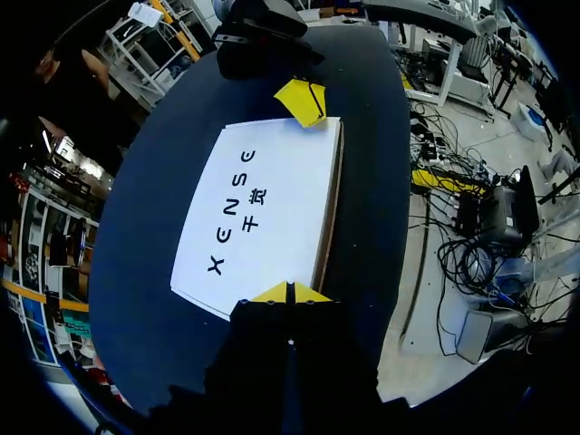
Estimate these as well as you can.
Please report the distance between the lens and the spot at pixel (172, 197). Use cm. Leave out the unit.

25.2

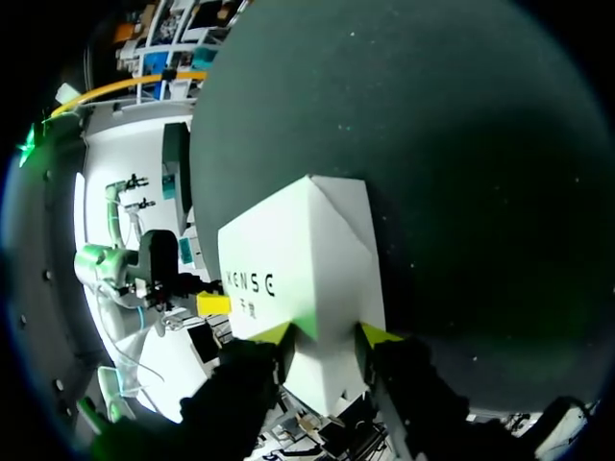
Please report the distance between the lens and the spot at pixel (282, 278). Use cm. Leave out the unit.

11.2

